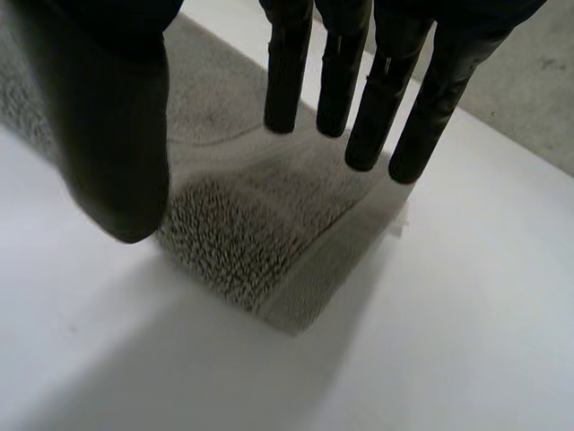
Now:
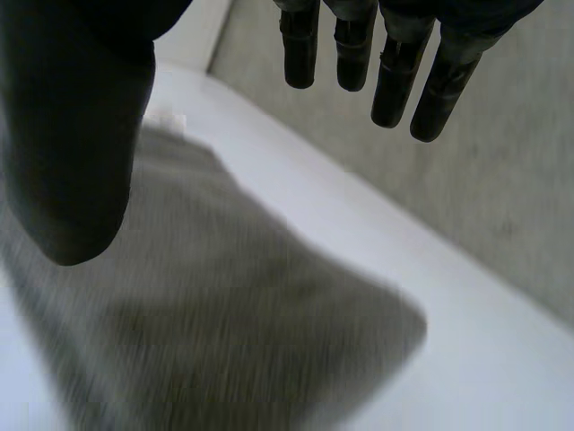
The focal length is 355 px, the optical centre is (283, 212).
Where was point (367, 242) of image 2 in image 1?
[255, 34]
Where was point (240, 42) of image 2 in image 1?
out of view
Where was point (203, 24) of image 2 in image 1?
out of view
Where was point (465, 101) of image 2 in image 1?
out of view
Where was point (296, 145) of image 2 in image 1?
out of view
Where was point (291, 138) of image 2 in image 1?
out of view
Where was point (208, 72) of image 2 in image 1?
out of view
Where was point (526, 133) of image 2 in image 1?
out of view
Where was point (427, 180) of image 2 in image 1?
out of view
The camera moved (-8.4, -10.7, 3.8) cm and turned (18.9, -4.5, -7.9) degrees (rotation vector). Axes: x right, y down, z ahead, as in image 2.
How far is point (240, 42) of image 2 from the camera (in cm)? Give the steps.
Match in image 1: out of view, so can't triangulate
Depth ≈ 86.0 cm
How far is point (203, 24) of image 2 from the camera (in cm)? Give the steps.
Match in image 1: out of view, so can't triangulate
Depth ≈ 85.2 cm
